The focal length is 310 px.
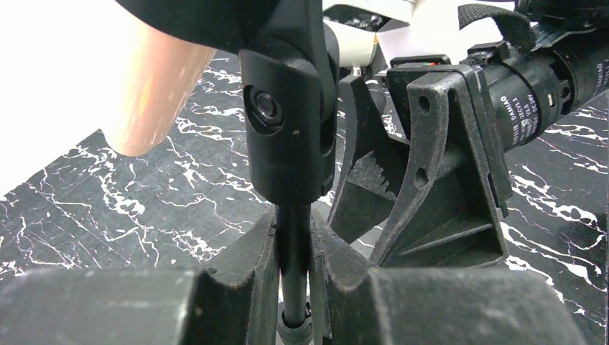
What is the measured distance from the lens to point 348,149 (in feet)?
0.67

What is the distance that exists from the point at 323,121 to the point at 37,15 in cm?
53.2

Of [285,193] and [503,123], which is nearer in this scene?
[285,193]

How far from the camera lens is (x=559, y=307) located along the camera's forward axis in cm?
3.1

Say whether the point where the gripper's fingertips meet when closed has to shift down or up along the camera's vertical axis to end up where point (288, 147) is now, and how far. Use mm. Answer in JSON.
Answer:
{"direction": "up", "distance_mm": 25}

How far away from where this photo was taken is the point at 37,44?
16.71 inches

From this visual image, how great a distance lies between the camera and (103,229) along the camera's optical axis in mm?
389

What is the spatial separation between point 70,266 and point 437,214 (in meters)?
0.40

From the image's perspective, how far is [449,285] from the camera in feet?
0.11

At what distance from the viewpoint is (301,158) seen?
0.265 feet

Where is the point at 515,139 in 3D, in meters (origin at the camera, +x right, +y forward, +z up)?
(0.115, 0.164, 0.020)

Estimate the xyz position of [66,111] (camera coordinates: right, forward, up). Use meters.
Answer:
(-0.367, 0.484, 0.101)

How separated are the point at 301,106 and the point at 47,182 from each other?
0.52m

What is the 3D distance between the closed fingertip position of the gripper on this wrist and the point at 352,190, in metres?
0.07

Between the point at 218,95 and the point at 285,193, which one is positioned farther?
the point at 218,95

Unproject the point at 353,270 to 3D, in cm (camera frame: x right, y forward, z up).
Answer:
(1.3, 7.4, -2.3)

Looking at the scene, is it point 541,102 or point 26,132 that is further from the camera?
point 26,132

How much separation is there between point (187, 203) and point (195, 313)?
1.305 ft

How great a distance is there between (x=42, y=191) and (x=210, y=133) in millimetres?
247

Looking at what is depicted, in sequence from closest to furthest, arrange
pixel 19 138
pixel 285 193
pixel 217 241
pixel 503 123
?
1. pixel 285 193
2. pixel 503 123
3. pixel 217 241
4. pixel 19 138

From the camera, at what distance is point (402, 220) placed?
14.8 cm

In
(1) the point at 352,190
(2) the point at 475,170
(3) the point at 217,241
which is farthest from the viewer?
(3) the point at 217,241

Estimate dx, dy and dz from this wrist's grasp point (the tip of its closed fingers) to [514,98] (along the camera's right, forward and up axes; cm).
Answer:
(11.3, 0.8, 5.7)

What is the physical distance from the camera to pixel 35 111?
45.0cm

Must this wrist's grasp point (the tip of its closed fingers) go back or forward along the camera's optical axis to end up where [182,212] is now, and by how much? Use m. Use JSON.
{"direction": "forward", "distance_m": 0.250}

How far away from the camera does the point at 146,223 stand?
0.39 m

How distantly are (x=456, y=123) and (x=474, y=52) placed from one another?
2.60 inches
